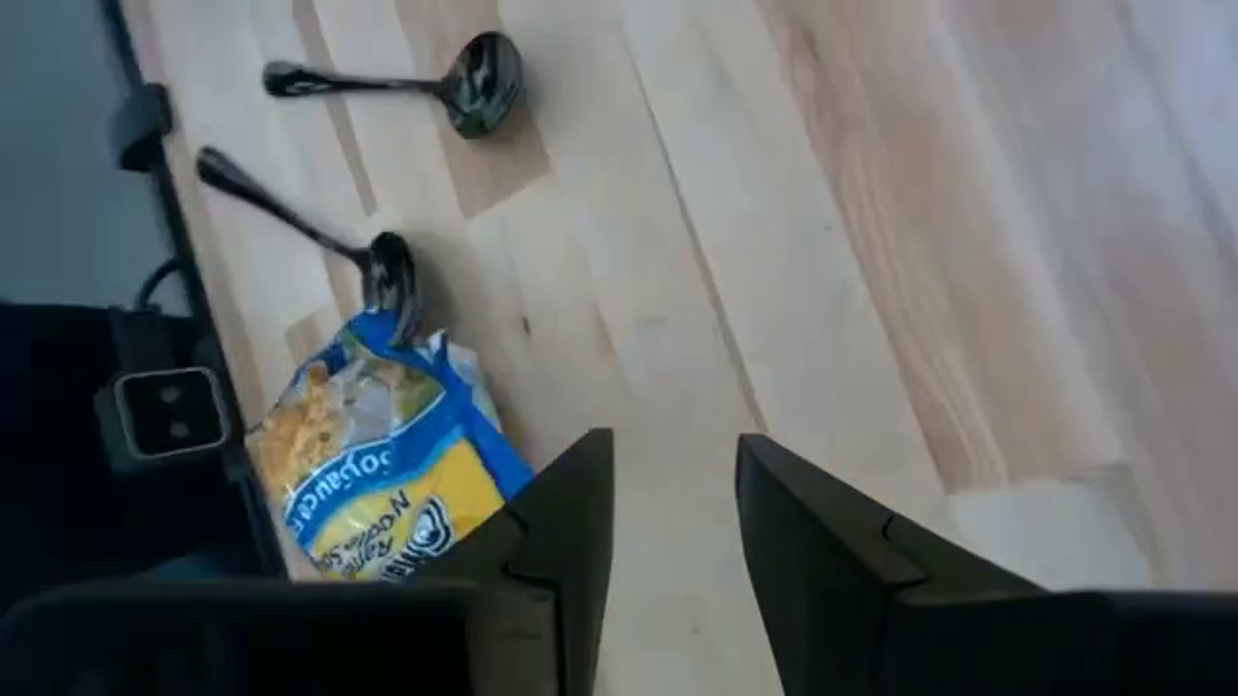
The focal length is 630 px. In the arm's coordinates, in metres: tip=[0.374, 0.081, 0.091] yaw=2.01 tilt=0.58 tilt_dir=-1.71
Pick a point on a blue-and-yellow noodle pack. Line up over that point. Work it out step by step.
Blue-and-yellow noodle pack: pixel (389, 463)
Spot straight below the gripper: (810, 393)
Gap right in the picture ≈ -0.134 m
Gap up in the picture ≈ -0.027 m
Picture right, in the arm's axes = (cos(yaw), sin(yaw)) = (cos(2.01), sin(2.01)) = (-0.425, 0.905)
Picture up, in the arm's axes = (-sin(yaw), cos(yaw)) = (-0.905, -0.425)
Move = gap right × picture right + gap up × picture up = -0.134 × (-0.425, 0.905) + (-0.027) × (-0.905, -0.425) = (0.081, -0.110) m
Goal = tip + move = (0.374, 0.081) + (0.081, -0.110) = (0.455, -0.029) m
Distance to move = √(0.081² + (-0.110)²) = 0.137 m
Already lined up (within 0.02 m)? 0.137 ≥ 0.02, so no
